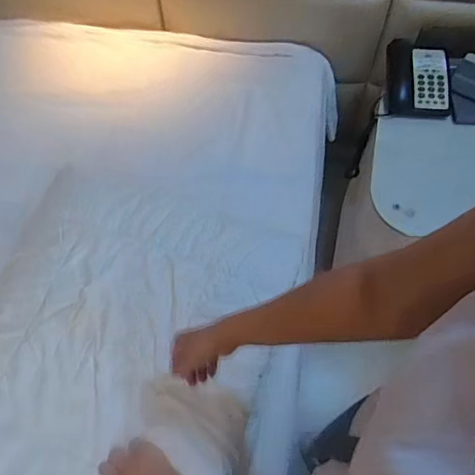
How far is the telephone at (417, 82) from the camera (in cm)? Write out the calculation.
Edge pixels: (406, 39), (406, 117)
Actual size across the line of sight ≈ 19.6 cm
Size in pixels = 117 - 39 = 78 px
Focal length ≈ 470 px
Depth = focal length · actual size / size in pixels = 470 · 19.6 / 78 = 118.1 cm
